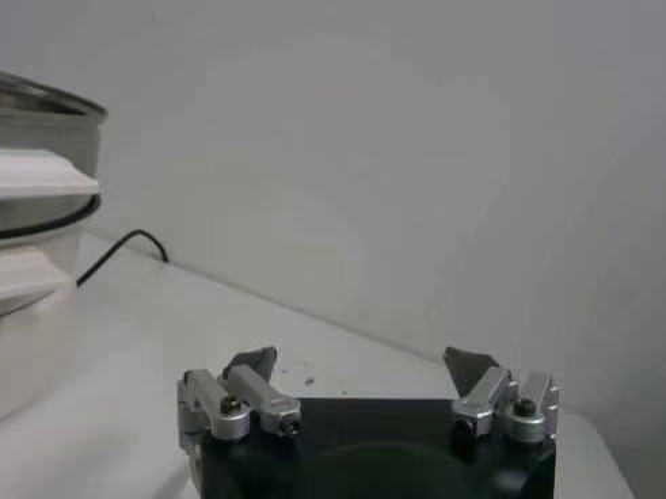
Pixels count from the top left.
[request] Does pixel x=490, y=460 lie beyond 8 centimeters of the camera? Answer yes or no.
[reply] Yes.
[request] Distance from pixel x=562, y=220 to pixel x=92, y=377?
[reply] About 50.9 centimeters.
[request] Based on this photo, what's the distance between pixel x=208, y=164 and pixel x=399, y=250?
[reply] About 28.7 centimeters.
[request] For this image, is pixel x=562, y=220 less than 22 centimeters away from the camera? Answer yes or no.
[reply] No.
